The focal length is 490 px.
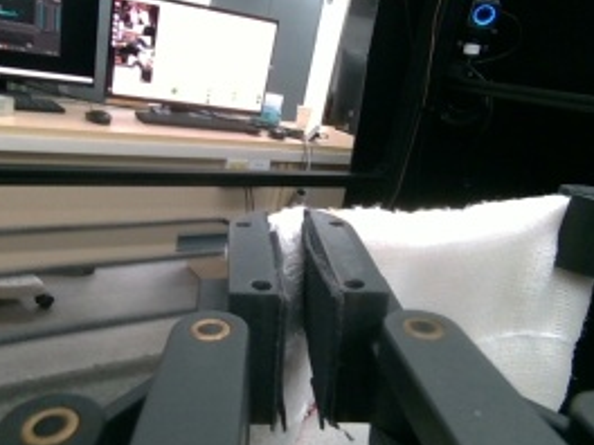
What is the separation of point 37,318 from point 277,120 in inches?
48.56

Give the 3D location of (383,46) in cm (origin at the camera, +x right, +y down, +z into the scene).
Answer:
(24.6, -51.4, 146.5)

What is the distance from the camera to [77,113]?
1439 mm

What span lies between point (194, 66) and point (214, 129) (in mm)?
258

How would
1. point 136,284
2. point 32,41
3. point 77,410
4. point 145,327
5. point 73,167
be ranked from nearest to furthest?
point 77,410, point 73,167, point 32,41, point 145,327, point 136,284

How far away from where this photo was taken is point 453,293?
0.146m

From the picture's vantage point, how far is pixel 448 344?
0.222 ft

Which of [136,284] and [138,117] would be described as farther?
[136,284]

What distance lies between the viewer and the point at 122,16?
61.05 inches

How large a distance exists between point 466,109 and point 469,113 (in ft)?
0.050

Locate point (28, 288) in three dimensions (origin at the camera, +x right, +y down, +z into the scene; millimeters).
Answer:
(-966, 239, 1645)

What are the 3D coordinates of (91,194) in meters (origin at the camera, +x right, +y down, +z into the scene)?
(-0.601, -0.082, 1.362)

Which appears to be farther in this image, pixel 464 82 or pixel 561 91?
pixel 464 82

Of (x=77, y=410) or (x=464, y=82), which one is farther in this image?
(x=464, y=82)

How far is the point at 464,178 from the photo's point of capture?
1.602 meters

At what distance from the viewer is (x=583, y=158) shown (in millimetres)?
1323

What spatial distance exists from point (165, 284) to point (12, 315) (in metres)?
0.642

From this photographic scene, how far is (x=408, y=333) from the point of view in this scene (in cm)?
7.0

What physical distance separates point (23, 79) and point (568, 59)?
157.7 centimetres

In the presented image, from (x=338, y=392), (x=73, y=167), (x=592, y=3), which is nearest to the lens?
(x=338, y=392)

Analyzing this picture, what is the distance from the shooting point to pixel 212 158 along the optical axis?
152.3 cm

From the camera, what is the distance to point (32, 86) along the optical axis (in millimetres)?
1555

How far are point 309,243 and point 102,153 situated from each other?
132.5 cm
